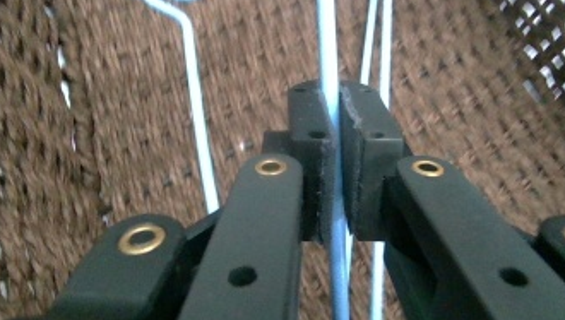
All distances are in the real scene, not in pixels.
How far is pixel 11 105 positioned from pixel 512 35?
0.822 ft

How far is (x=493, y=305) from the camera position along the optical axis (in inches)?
1.89

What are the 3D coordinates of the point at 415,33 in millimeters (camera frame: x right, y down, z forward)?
(79, -75, 212)

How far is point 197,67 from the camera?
20.4cm

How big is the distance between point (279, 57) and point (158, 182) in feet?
0.305

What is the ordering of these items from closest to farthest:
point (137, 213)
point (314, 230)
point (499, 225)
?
1. point (499, 225)
2. point (314, 230)
3. point (137, 213)

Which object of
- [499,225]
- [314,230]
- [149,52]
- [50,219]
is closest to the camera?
[499,225]

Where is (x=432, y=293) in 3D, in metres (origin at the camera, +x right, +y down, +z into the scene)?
(0.028, 0.025, 0.069)

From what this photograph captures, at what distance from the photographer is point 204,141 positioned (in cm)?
19.3

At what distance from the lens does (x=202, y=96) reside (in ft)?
0.655

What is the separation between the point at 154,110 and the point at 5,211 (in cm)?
9.4

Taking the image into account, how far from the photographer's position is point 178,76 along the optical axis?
20.3 cm

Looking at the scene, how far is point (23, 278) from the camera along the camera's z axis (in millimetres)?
114

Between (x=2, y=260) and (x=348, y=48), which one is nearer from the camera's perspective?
(x=2, y=260)

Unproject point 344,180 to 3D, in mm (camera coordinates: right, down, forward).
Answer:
(16, 5, 96)

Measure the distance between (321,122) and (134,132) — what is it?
0.131 m

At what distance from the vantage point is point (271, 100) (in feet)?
0.655

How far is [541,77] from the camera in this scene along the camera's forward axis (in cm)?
20.2

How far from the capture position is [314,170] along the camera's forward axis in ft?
0.290

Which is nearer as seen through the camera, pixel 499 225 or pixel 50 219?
pixel 499 225

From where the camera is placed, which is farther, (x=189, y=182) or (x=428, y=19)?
(x=428, y=19)

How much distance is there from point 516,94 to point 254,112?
14.9 centimetres

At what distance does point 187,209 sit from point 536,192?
0.588 ft
